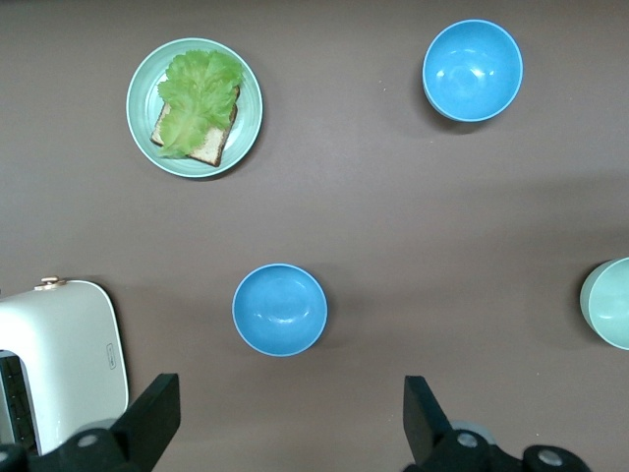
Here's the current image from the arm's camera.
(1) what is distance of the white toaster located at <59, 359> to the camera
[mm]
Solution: 457 mm
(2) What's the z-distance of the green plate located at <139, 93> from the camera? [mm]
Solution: 554 mm
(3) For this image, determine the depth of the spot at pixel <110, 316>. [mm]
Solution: 578 mm
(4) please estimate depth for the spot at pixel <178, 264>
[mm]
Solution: 591 mm
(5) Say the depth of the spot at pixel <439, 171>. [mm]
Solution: 570 mm
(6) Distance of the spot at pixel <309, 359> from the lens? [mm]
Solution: 597 mm
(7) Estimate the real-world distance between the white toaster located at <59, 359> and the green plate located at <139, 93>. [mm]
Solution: 375 mm
